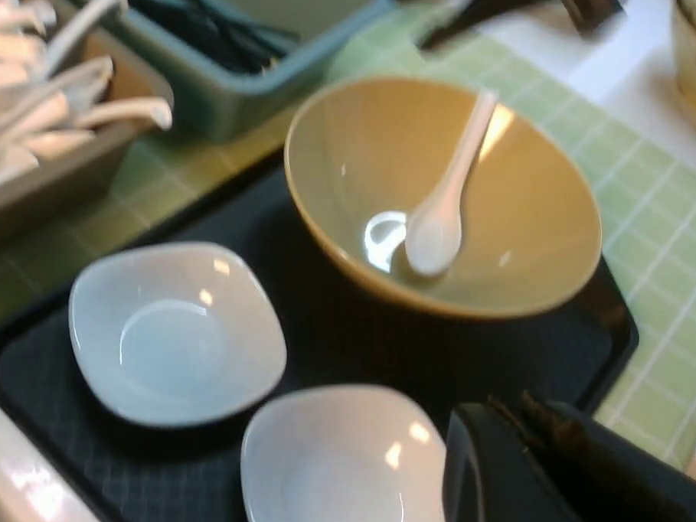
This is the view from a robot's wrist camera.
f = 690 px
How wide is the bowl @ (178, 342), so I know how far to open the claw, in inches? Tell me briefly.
roughly 4.9 inches
